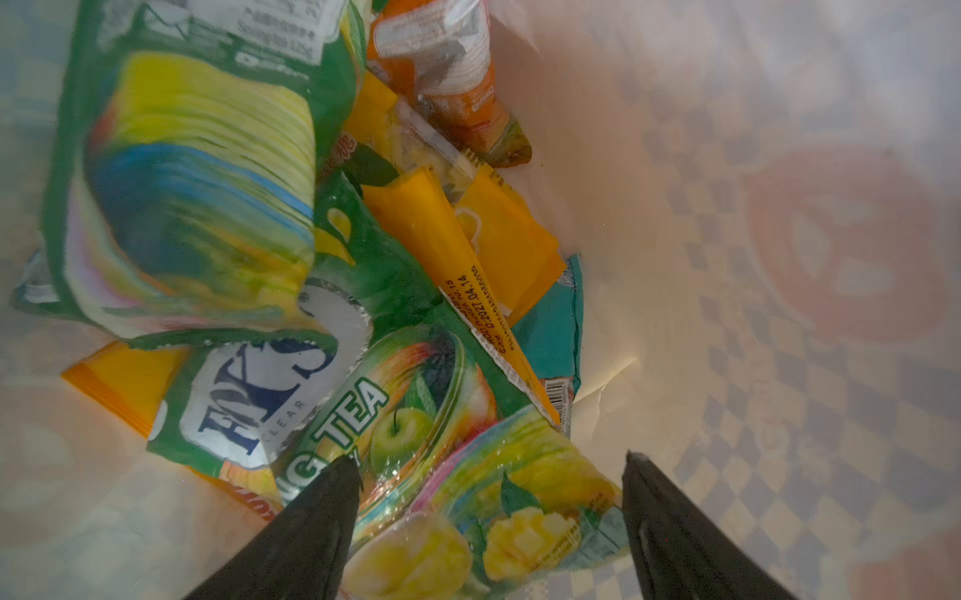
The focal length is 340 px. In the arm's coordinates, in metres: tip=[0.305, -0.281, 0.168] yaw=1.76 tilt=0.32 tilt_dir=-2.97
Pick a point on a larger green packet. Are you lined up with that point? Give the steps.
Larger green packet: pixel (198, 182)
Where the gripper would land: (484, 471)
Error right in the picture ~ -0.061 m
Error up in the picture ~ 0.074 m
Picture right, in the arm's axes = (cos(yaw), sin(yaw)) = (cos(1.76), sin(1.76)) = (-0.188, 0.982)
Picture up, in the arm's axes = (-sin(yaw), cos(yaw)) = (-0.982, -0.188)
Move = error right * picture right + error up * picture up = -0.061 * (-0.188, 0.982) + 0.074 * (-0.982, -0.188) = (-0.061, -0.074) m
New position = tip + move = (0.305, -0.281) + (-0.061, -0.074) = (0.244, -0.355) m
Distance to move = sqrt((-0.061)**2 + (-0.074)**2) = 0.096 m
Lined up (within 0.02 m)? 0.096 >= 0.02, so no
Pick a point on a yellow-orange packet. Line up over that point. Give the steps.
Yellow-orange packet: pixel (432, 234)
Where the gripper would land: (484, 471)
Error right in the picture ~ -0.015 m
Error up in the picture ~ 0.064 m
Picture right, in the arm's axes = (cos(yaw), sin(yaw)) = (cos(1.76), sin(1.76)) = (-0.188, 0.982)
Picture up, in the arm's axes = (-sin(yaw), cos(yaw)) = (-0.982, -0.188)
Move = error right * picture right + error up * picture up = -0.015 * (-0.188, 0.982) + 0.064 * (-0.982, -0.188) = (-0.060, -0.027) m
New position = tip + move = (0.305, -0.281) + (-0.060, -0.027) = (0.245, -0.308) m
Distance to move = sqrt((-0.060)**2 + (-0.027)**2) = 0.066 m
Already lined up (within 0.02 m)? 0.066 >= 0.02, so no
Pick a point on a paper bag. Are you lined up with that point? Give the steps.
Paper bag: pixel (675, 207)
Where the gripper would land: (484, 471)
Error right in the picture ~ 0.080 m
Error up in the picture ~ 0.073 m
Picture right, in the arm's axes = (cos(yaw), sin(yaw)) = (cos(1.76), sin(1.76)) = (-0.188, 0.982)
Picture up, in the arm's axes = (-sin(yaw), cos(yaw)) = (-0.982, -0.188)
Move = error right * picture right + error up * picture up = 0.080 * (-0.188, 0.982) + 0.073 * (-0.982, -0.188) = (-0.087, 0.065) m
New position = tip + move = (0.305, -0.281) + (-0.087, 0.065) = (0.218, -0.216) m
Distance to move = sqrt((-0.087)**2 + 0.065**2) = 0.109 m
Lined up (within 0.02 m)? 0.109 >= 0.02, so no
